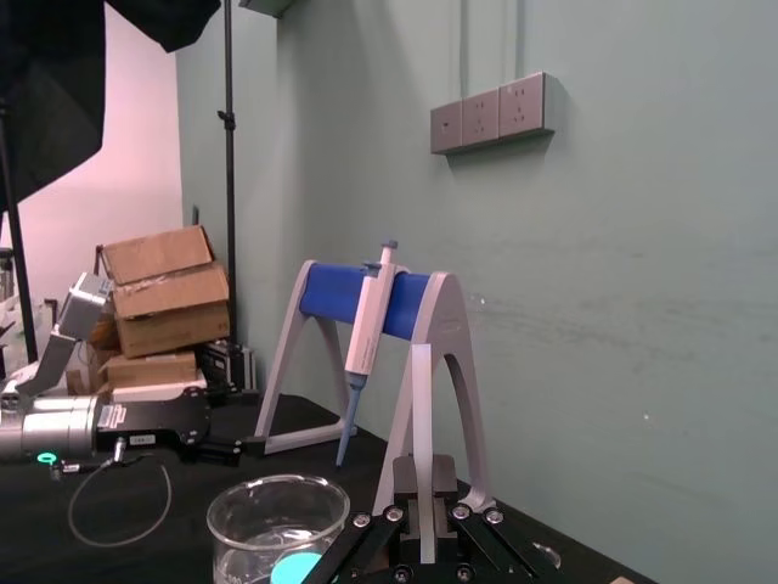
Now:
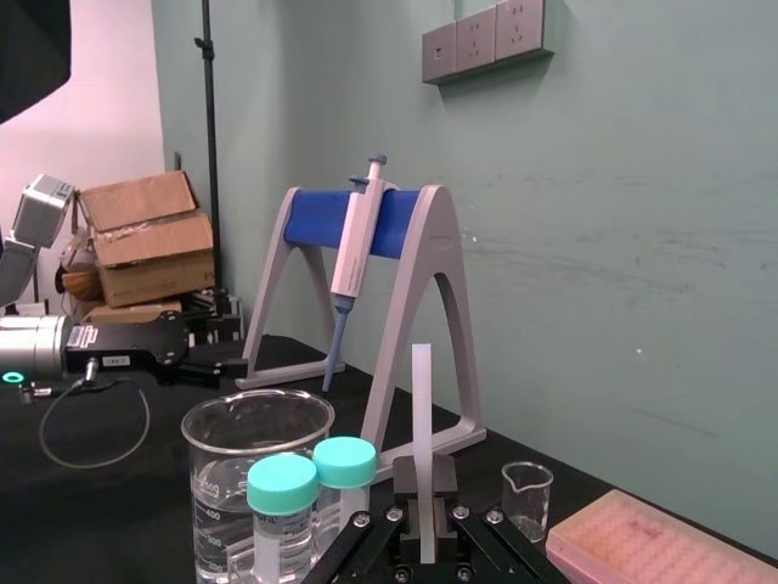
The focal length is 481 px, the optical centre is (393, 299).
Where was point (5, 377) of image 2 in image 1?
[39, 458]
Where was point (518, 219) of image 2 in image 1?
[525, 284]
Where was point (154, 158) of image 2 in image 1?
[173, 211]
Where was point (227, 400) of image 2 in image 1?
[248, 486]
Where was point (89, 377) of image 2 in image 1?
[117, 458]
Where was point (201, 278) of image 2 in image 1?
[215, 328]
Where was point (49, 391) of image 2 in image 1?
[77, 467]
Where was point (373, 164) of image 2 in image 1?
[385, 249]
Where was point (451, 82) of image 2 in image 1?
[458, 153]
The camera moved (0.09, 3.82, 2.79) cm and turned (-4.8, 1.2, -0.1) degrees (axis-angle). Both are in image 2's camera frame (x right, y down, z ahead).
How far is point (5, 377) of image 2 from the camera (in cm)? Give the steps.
Same point in image 1: (39, 458)
Lens distortion: small
Without the rotation = (39, 458) rotated by (4.8, -1.2, 0.1) degrees = (32, 416)
Disparity in y = 416 - 377 = 39 px
Pixels from centre = 416 - 299 = 117 px
Depth = (focal length · move down - pixels from centre · move ahead) / disparity = (481 · 3.82 - 117 · 2.79) / 39 = (1837.42 - 326.43) / 39 = 1510.99 / 39 = 38.7 cm
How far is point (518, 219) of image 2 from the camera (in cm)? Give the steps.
Same point in image 1: (525, 284)
Lens distortion: small
Without the rotation = (525, 284) rotated by (4.8, -1.2, 0.1) degrees = (515, 244)
Disparity in y = 244 - 219 = 25 px
Pixels from centre = 244 - 299 = -55 px
Depth = (focal length · move down - pixels from centre · move ahead) / disparity = (481 · 3.82 - (-55) · 2.79) / 25 = (1837.42 - (-153.45)) / 25 = 1990.87 / 25 = 79.6 cm
